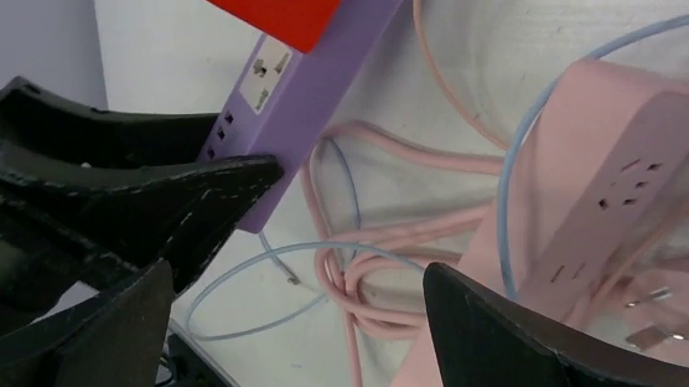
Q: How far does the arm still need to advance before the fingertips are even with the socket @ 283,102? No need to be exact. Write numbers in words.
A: Ninety-eight millimetres
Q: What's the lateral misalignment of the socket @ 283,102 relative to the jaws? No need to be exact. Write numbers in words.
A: Seven millimetres to the left
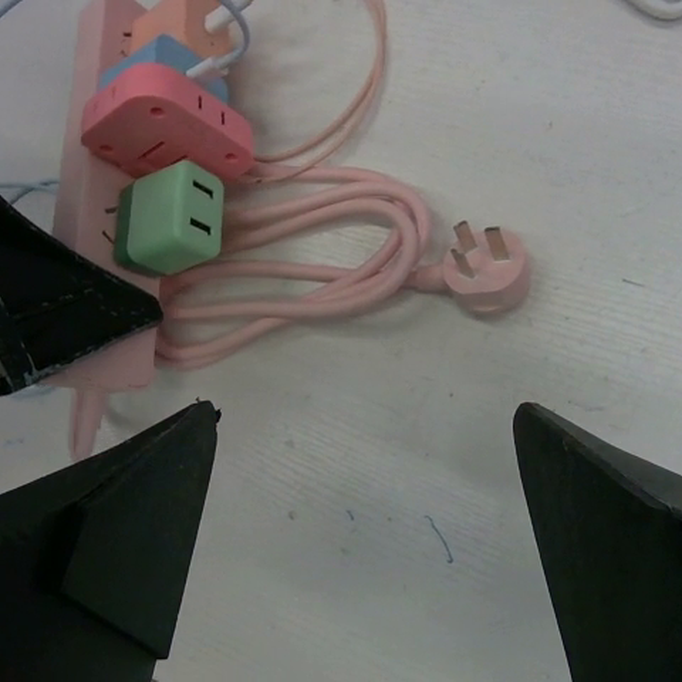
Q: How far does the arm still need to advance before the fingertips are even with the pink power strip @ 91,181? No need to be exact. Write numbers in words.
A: One hundred thirty-two millimetres
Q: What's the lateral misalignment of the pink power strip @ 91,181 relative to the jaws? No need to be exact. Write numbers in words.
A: One hundred twenty-two millimetres to the left
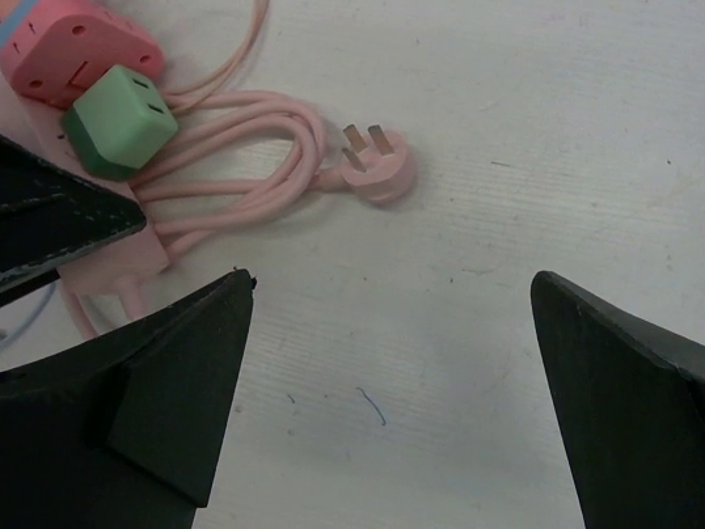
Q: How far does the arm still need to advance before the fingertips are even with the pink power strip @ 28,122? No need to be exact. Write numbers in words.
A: One hundred nine millimetres
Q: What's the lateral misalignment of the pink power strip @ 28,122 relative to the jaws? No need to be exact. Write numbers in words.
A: One hundred seventy-four millimetres to the left
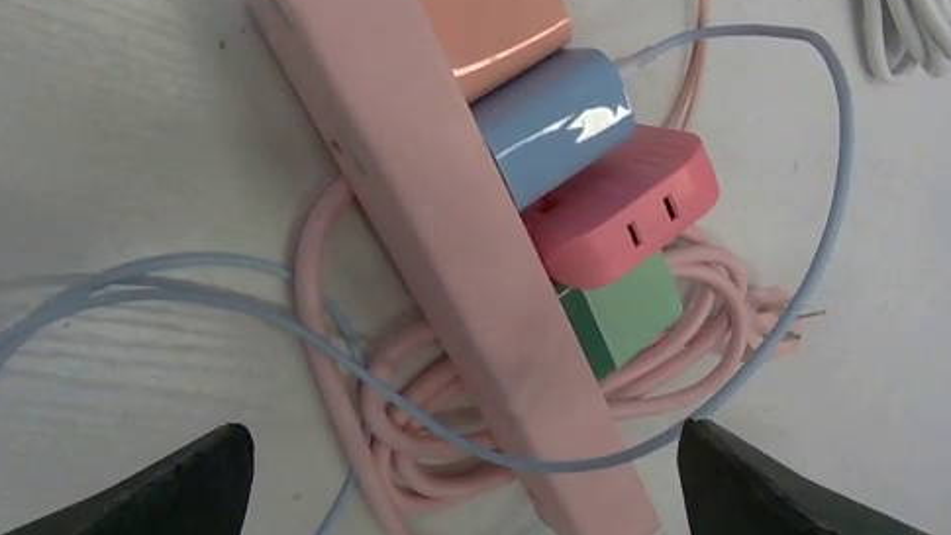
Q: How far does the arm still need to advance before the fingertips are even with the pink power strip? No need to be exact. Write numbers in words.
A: Seventy-two millimetres
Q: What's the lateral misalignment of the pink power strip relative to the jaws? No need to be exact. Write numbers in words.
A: Twenty-six millimetres to the left
